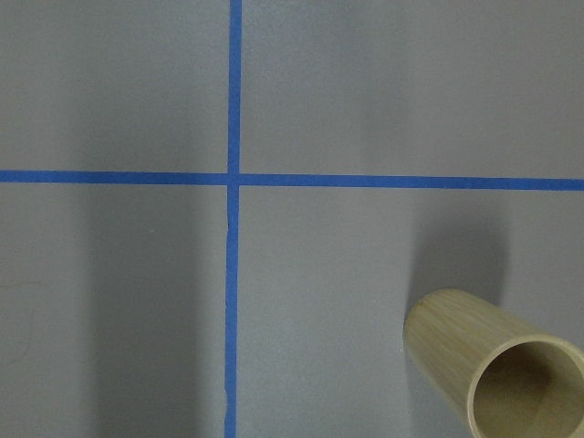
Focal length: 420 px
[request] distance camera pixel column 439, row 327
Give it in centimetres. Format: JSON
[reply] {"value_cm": 29.6}
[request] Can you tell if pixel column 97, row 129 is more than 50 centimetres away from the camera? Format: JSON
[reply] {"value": false}
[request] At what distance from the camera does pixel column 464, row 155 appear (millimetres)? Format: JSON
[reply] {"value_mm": 363}
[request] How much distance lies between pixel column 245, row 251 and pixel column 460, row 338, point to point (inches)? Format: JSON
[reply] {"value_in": 7.1}
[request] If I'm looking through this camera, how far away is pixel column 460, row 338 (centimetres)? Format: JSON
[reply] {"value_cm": 26.5}
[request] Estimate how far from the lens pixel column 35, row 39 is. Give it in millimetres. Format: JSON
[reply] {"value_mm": 346}
